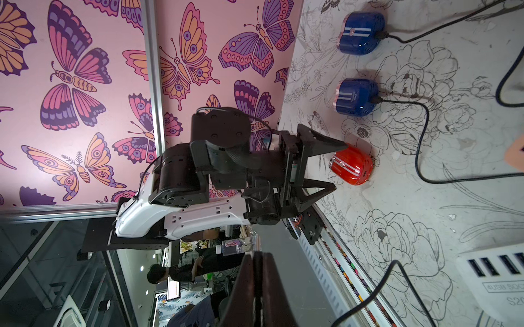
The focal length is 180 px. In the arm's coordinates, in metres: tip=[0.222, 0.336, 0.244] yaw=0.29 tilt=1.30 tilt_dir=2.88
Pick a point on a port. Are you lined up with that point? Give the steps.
Port: pixel (472, 261)
Going straight down, the gripper lands at: (505, 226)
Offset right in the image ≈ -0.024 m
Offset up in the image ≈ -0.040 m
Image right, in the arm's axes = (cos(yaw), sin(yaw)) = (cos(0.29), sin(0.29)) = (0.958, 0.286)
Image up, in the arm's axes = (-sin(yaw), cos(yaw)) = (-0.286, 0.958)
Move = offset right × image right + offset up × image up = -0.024 × (0.958, 0.286) + (-0.040) × (-0.286, 0.958) = (-0.012, -0.045) m
Target = tip + move = (0.222, 0.336) + (-0.012, -0.045) = (0.210, 0.291) m
Length of the move = √((-0.012)² + (-0.045)²) = 0.047 m
Lined up (within 0.02 m)? 0.047 ≥ 0.02, so no
